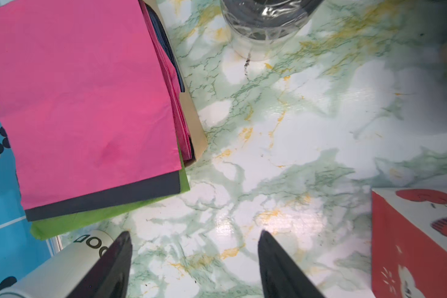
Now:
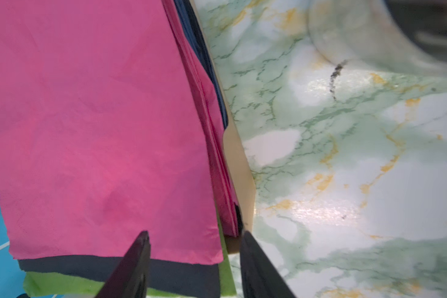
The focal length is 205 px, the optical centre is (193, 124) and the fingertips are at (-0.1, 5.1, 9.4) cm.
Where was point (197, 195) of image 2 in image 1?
[165, 133]
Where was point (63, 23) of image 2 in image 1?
[82, 32]
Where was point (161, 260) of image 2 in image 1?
[143, 179]
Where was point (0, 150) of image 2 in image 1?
[22, 121]
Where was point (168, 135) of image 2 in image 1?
[147, 98]
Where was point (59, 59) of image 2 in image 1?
[76, 55]
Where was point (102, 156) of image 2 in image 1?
[102, 117]
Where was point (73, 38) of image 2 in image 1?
[87, 41]
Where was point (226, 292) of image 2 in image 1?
[184, 189]
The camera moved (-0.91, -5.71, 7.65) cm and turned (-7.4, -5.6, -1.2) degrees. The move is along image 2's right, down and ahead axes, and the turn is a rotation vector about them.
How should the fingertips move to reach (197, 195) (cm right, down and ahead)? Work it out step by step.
Same point in image 1: (165, 133)
Lens distortion: small
Corrected for the turn = (165, 133) rotated by (7.4, 5.6, 1.2) degrees = (185, 106)
Parallax in y = 106 − 195 = -89 px
Pixels from centre = 106 − 124 = -18 px
Depth = (focal length × move down − pixels from centre × move ahead) / parallax = (205 × (-5.71) − (-18) × 7.65) / (-89) = (-1170.55 − (-137.7)) / (-89) = -1032.85 / (-89) = 11.6 cm
Right of the camera ≈ 0.2 cm
Down from the camera ≈ 3.8 cm
From the fingertips = (right, down, depth) − fingertips = (0.2, 3.8, 11.6) − (-0.1, 5.1, 9.4) = (0.3, -1.3, 2.2) cm
If I closed now, would that point be between the fingertips? no
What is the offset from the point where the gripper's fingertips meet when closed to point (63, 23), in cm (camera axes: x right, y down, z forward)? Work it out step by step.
Same point in image 1: (82, 32)
Lens distortion: small
Corrected for the turn = (82, 32) rotated by (7.4, 5.6, 1.2) degrees = (102, 1)
Parallax in x = 102 − 63 = 39 px
Pixels from centre = 102 − 193 = -91 px
Depth = (focal length × move right − pixels from centre × move ahead) / parallax = (205 × (-0.91) − (-91) × 7.65) / 39 = (-186.55 − (-696.15)) / 39 = 509.6 / 39 = 13.1 cm
Right of the camera ≈ -8.4 cm
Down from the camera ≈ -6.1 cm
From the fingertips = (right, down, depth) − fingertips = (-8.4, -6.1, 13.1) − (-0.1, 5.1, 9.4) = (-8.3, -11.2, 3.7) cm
If I closed now, would that point be between the fingertips? no
